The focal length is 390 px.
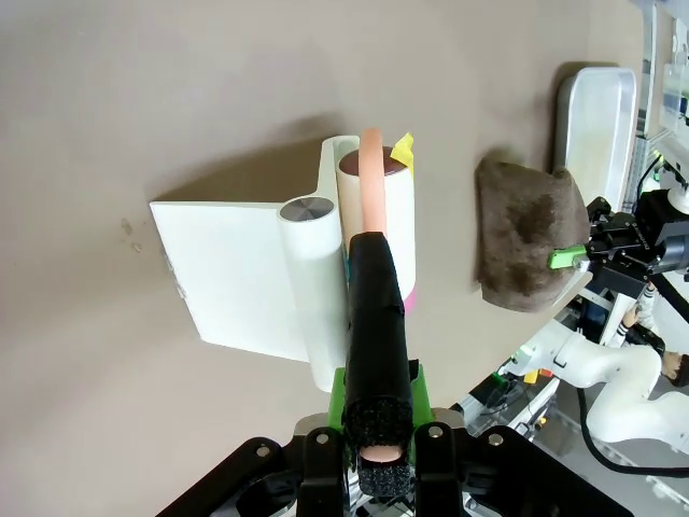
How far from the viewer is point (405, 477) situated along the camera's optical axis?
101 millimetres

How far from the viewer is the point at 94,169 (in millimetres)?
170

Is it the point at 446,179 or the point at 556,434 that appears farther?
the point at 556,434

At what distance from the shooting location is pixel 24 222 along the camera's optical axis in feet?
0.51

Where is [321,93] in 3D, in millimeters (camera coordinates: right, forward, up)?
(-14, 229, 107)

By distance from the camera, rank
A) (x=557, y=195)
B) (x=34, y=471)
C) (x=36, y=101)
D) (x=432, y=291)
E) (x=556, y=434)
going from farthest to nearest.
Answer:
(x=556, y=434) > (x=432, y=291) > (x=557, y=195) > (x=34, y=471) > (x=36, y=101)

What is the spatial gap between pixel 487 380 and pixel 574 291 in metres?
0.28

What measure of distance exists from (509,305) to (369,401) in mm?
352

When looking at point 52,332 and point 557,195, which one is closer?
point 52,332

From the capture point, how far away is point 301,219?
0.498 feet

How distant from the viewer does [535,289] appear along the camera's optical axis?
37.4 cm

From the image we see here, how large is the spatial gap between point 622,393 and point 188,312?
32.62 inches

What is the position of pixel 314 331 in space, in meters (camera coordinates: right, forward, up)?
(-0.014, 0.185, -0.032)

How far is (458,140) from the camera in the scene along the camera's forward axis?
318mm

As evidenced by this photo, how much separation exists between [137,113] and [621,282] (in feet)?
1.39

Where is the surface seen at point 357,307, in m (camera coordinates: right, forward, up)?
(0.005, 0.131, -0.015)

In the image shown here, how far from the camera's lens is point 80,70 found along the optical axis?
0.14m

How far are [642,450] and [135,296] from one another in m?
3.75

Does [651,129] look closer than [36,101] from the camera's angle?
No

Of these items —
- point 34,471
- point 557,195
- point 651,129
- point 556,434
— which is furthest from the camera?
point 556,434

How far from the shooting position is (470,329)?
1.552 ft

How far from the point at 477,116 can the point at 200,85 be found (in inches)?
9.44

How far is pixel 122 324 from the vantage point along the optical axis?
213mm
